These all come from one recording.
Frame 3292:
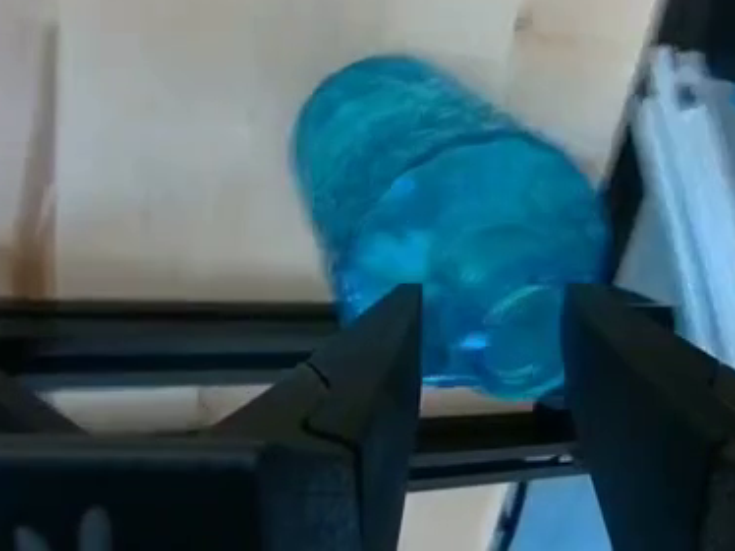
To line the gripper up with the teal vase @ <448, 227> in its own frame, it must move 0.8 cm up.
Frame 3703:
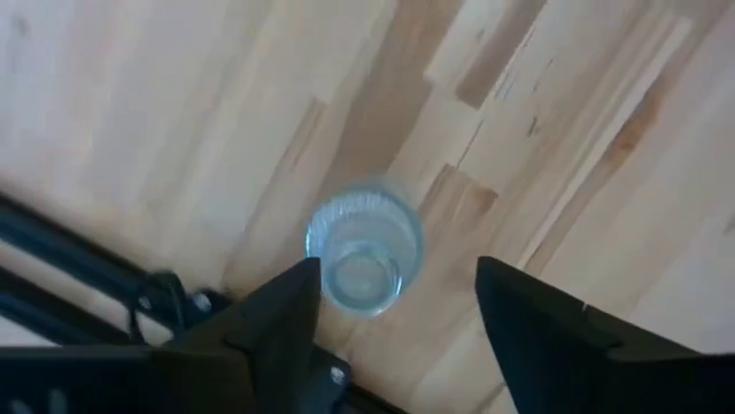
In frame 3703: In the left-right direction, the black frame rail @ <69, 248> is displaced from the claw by 22.2 cm to the left.
